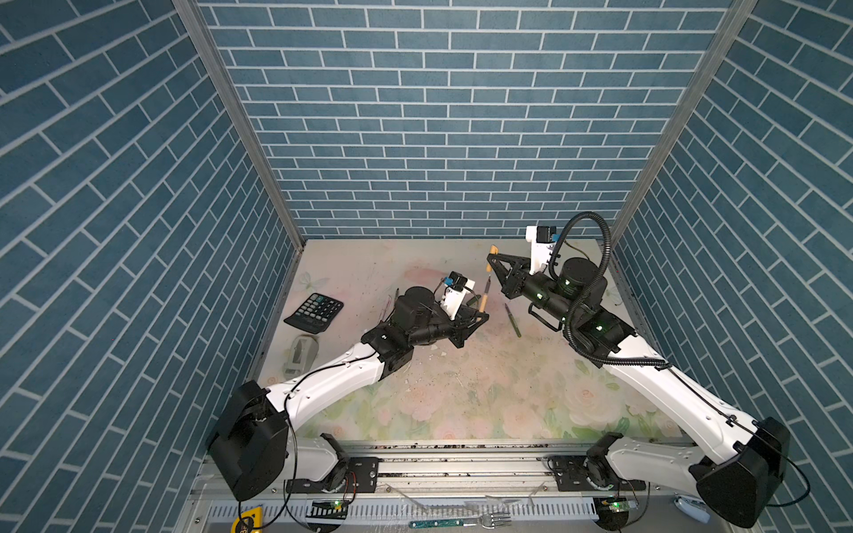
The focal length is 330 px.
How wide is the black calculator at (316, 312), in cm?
13.1
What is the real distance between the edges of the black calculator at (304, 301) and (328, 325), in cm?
12.1
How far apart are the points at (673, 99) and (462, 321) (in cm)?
84.3
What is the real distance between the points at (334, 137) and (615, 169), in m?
0.875
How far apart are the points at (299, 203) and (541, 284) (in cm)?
89.9
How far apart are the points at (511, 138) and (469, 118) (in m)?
0.138
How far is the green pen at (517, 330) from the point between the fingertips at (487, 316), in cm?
29.6
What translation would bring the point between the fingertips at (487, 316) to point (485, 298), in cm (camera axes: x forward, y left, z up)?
-2.3, 0.6, 4.4
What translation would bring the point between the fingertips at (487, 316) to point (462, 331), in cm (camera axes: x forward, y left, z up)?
-8.1, 6.1, -1.7
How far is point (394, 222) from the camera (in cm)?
120.1
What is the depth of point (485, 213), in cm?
116.7
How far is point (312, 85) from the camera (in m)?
0.847
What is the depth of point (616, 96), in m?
0.870
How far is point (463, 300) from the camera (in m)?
0.663
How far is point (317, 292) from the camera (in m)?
1.096
